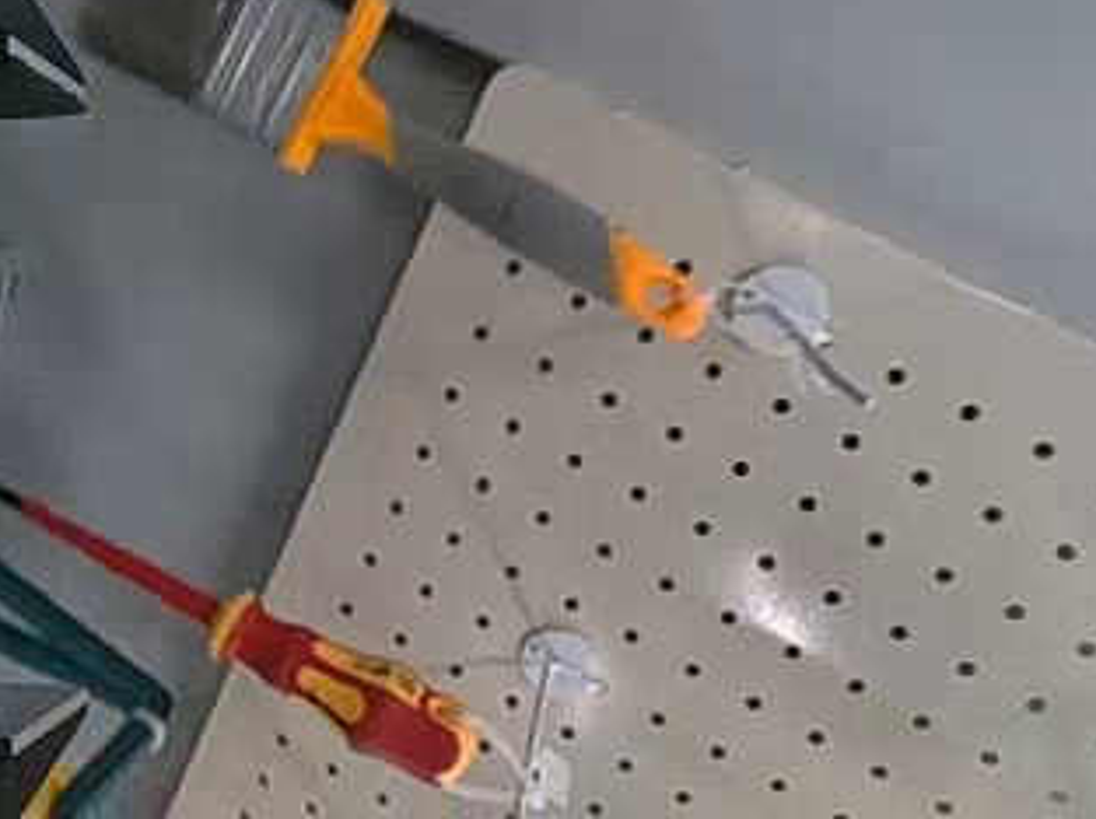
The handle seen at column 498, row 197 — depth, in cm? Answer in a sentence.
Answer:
The handle seen at column 498, row 197 sits 22.7 cm from the camera.
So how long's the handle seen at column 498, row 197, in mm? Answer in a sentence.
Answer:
The estimate for the length of the handle seen at column 498, row 197 is 110 mm.
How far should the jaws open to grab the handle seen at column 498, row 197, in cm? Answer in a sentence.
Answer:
In reality, the handle seen at column 498, row 197 is 2.1 cm wide.
